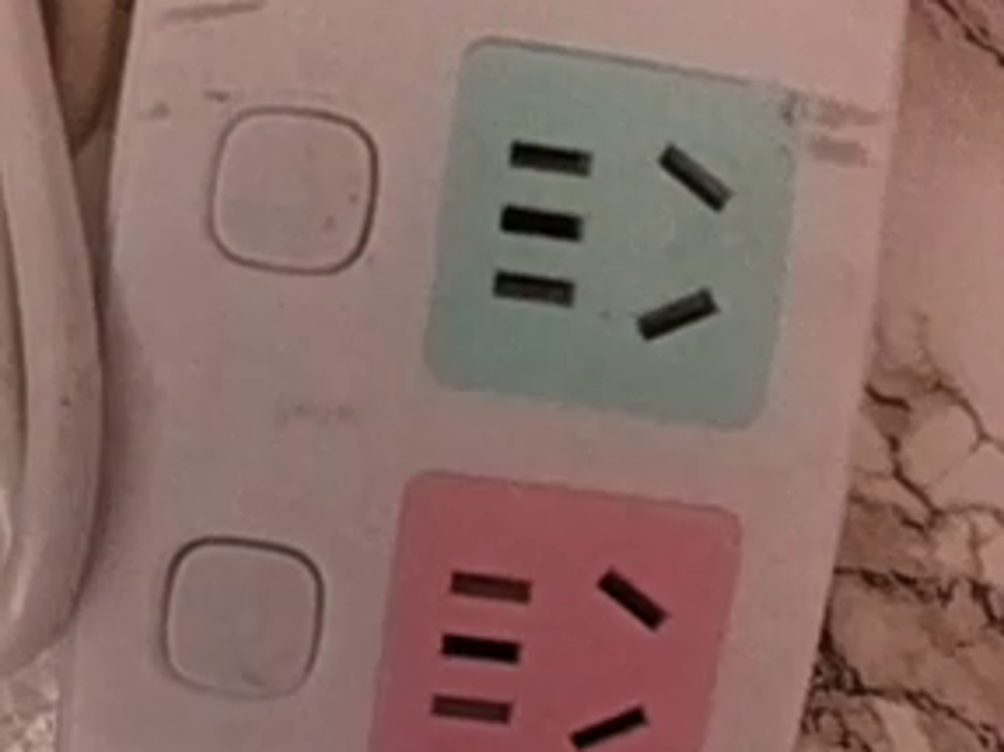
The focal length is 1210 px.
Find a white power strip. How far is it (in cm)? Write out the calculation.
Location: (508, 124)
Edge pixels: (112, 429), (842, 513)
Apparent span = √((842 - 112)² + (513 - 429)²) = 735 px
Physical span ≈ 7.3 cm
Depth = focal length × physical span / apparent span = 1210 × 7.3 / 735 = 12.0 cm
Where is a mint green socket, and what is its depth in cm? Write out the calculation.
Location: (617, 194)
Edge pixels: (587, 408), (640, 63)
Apparent span = √((640 - 587)² + (408 - 63)²) = 349 px
Physical span ≈ 3.4 cm
Depth = focal length × physical span / apparent span = 1210 × 3.4 / 349 = 11.8 cm
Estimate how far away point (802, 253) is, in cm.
11.2
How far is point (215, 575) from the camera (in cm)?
11.7
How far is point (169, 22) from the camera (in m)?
0.111
